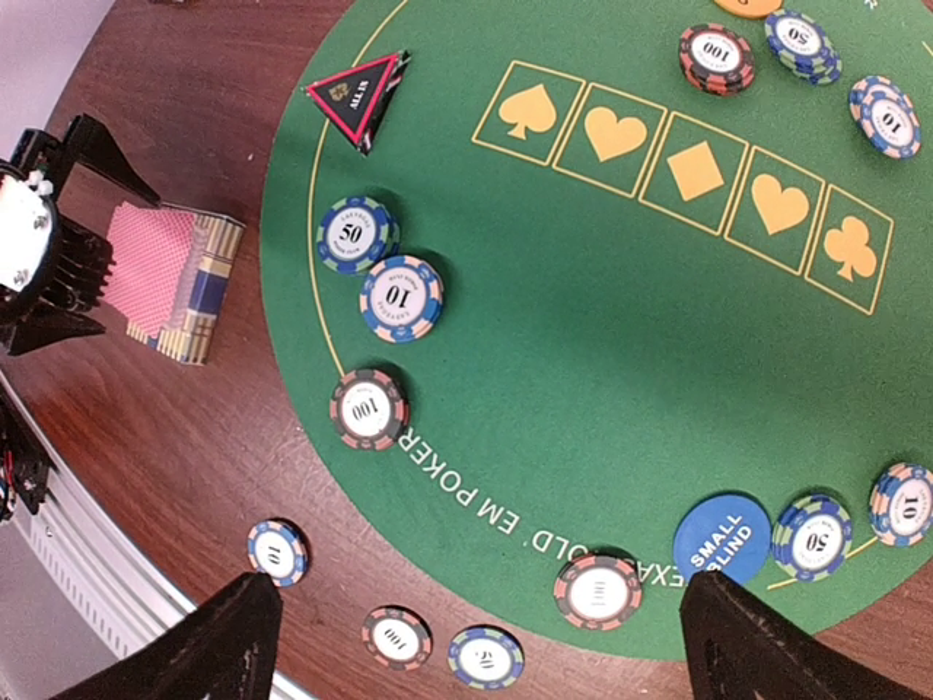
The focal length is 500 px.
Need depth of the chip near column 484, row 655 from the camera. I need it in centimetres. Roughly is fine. roughly 22cm
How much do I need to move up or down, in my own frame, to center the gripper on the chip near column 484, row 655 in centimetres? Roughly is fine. down by 15cm
